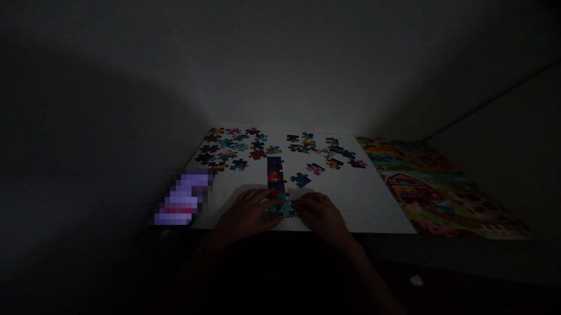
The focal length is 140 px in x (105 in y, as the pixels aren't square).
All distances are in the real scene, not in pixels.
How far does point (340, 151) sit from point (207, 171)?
44.3 cm

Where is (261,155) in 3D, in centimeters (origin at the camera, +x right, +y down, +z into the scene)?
(-5.3, -1.3, 44.6)

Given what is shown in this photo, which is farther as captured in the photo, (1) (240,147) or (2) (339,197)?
(1) (240,147)

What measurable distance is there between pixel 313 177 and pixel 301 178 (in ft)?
0.122

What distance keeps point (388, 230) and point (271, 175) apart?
32.2cm

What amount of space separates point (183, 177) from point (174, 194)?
0.048 meters

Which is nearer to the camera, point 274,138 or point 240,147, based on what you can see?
point 240,147

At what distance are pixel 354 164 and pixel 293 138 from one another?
24.5 cm

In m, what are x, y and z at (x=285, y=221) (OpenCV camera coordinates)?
(0.016, 0.182, 0.295)

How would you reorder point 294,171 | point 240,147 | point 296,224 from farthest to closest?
point 240,147 → point 294,171 → point 296,224

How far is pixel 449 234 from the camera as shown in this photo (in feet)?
1.037

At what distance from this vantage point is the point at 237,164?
409 mm

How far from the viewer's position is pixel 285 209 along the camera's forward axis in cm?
31.9

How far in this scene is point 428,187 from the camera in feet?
1.360

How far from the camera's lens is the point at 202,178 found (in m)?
0.341

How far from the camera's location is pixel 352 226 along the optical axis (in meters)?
0.310

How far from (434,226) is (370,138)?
420 millimetres

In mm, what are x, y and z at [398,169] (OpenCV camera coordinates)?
(407, 50, 462)

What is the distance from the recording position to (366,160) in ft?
1.561

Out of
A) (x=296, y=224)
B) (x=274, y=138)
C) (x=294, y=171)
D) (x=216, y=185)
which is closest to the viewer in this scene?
(x=296, y=224)

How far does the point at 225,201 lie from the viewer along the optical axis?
323 millimetres

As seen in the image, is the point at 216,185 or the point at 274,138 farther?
the point at 274,138

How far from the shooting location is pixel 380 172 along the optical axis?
1.441ft
